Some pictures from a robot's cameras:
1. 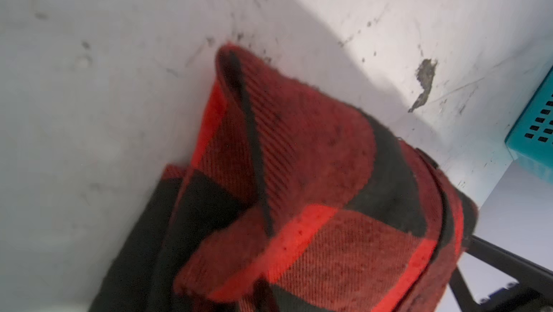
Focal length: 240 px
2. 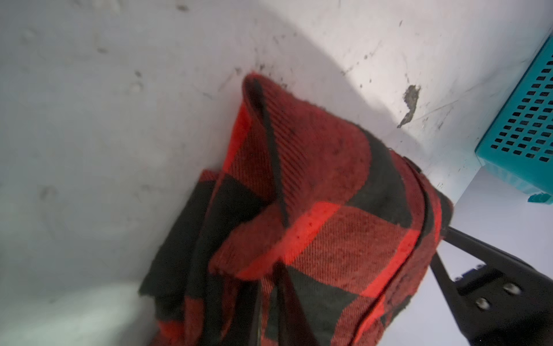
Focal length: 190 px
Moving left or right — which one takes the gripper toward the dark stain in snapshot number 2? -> right
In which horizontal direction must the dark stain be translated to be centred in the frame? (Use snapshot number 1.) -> left
